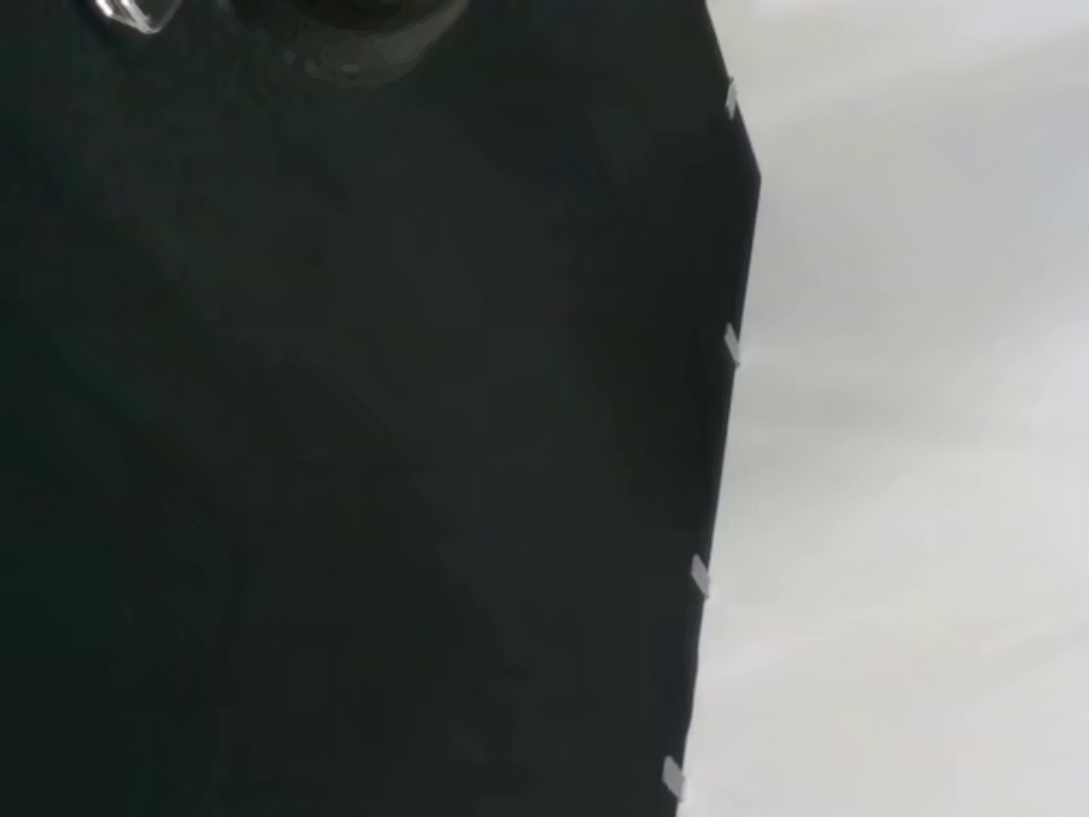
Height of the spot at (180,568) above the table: 0.0 cm
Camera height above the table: 28.8 cm
